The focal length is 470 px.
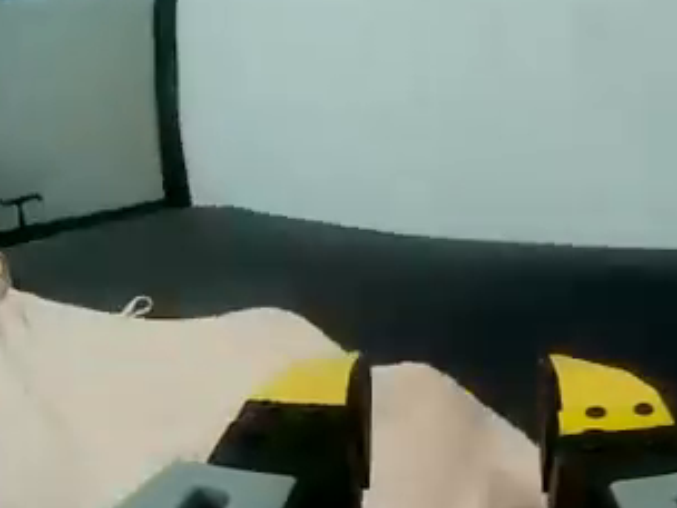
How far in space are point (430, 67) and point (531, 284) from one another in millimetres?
322

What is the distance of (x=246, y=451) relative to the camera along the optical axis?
8.2 centimetres

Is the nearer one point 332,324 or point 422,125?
point 332,324

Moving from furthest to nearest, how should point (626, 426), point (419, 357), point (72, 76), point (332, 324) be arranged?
point (72, 76)
point (332, 324)
point (419, 357)
point (626, 426)

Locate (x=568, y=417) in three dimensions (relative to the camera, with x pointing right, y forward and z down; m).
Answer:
(0.043, 0.082, 0.035)

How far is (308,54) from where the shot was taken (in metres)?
0.73

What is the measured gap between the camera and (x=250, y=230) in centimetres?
80.4

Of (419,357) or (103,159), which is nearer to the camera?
(419,357)

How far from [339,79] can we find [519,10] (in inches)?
12.30

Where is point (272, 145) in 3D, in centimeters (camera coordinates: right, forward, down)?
(-12.6, 85.7, -19.4)

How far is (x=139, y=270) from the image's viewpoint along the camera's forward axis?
0.62 m

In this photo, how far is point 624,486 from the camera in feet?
0.18

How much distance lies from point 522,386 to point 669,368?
101 millimetres

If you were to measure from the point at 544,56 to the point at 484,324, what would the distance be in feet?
1.05

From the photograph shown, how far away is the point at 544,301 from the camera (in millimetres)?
396

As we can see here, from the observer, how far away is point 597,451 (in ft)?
0.23

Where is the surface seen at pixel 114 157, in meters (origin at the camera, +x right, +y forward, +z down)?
(-0.543, 1.019, -0.192)

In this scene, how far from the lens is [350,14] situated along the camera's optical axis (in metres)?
0.65

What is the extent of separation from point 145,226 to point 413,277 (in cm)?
60.9

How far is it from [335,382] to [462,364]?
0.24m

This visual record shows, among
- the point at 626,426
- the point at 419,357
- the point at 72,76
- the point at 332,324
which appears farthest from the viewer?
the point at 72,76

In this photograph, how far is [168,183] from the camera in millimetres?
1115
